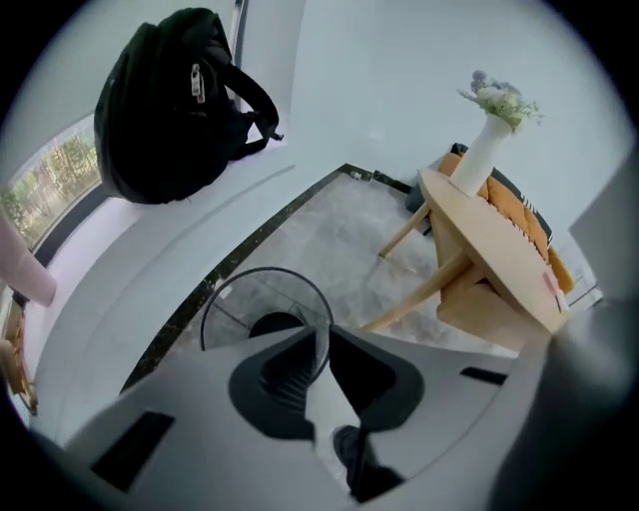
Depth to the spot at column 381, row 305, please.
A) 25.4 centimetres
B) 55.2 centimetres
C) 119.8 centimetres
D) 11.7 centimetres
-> B
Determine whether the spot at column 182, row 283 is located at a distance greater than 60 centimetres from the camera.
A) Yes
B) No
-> B
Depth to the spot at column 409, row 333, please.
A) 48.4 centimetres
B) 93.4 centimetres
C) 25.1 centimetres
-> A
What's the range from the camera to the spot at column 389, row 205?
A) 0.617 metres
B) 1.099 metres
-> B
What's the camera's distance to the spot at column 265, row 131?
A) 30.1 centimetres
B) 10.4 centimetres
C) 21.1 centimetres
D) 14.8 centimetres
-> A
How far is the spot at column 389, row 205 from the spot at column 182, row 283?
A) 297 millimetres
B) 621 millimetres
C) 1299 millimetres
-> C
